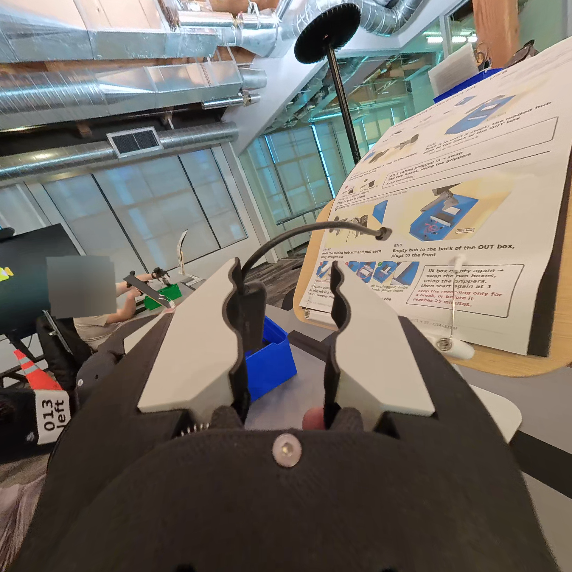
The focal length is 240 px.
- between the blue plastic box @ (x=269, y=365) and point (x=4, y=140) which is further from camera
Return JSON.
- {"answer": "point (x=4, y=140)"}
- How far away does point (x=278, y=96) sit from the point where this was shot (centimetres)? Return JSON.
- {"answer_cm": 342.7}
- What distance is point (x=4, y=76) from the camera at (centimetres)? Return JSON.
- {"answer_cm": 211.5}
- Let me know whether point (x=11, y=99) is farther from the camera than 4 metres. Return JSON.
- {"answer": false}
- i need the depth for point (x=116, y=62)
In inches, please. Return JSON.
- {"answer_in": 102.9}
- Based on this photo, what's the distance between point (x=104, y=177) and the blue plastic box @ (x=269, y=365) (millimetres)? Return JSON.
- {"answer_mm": 5402}
